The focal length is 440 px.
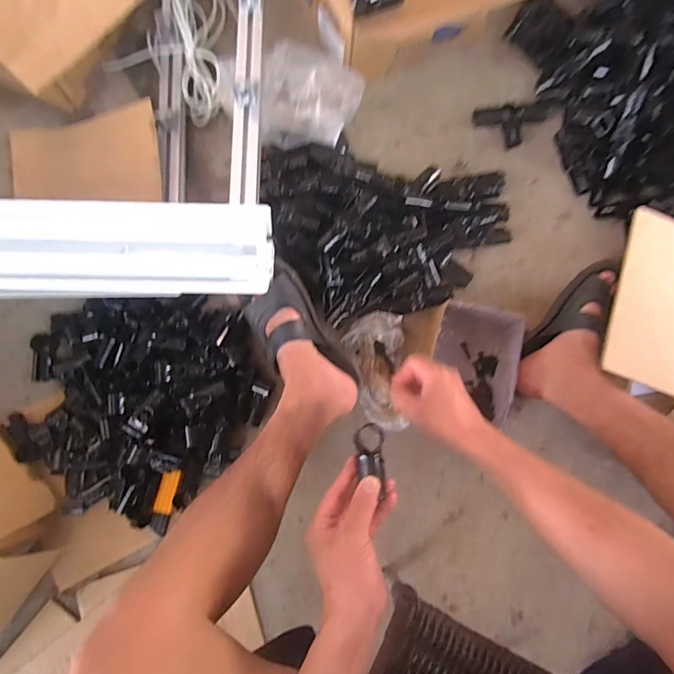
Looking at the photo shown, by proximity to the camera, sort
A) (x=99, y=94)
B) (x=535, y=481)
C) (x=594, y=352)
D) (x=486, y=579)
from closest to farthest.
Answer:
(x=535, y=481), (x=594, y=352), (x=486, y=579), (x=99, y=94)

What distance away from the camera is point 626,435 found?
594mm

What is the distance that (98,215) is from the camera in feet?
2.012

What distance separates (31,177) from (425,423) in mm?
830

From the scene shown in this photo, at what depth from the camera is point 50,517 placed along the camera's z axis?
73.9cm

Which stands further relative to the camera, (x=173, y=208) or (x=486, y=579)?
(x=486, y=579)

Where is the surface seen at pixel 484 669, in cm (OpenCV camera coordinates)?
(17.6, 39.9, 52.4)

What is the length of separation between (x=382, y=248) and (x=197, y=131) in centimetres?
45.0

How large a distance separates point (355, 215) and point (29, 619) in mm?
883

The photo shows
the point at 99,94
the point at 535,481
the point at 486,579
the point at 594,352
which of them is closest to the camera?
the point at 535,481

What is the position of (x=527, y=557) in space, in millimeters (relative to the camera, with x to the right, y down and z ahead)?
(320, 370, 738)

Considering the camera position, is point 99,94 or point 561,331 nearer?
point 561,331

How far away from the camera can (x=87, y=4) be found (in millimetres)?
755

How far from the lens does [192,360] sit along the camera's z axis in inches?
28.14

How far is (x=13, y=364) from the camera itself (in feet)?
2.470

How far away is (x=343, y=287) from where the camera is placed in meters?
0.771

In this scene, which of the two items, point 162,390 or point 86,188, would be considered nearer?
point 162,390

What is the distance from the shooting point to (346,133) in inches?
34.04

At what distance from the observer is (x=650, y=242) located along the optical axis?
649mm

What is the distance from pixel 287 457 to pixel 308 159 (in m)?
0.541

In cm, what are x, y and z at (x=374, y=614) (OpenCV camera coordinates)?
(3.7, 27.1, 42.5)

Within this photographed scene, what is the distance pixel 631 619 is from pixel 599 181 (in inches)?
28.64

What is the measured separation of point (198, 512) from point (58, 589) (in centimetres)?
42.9
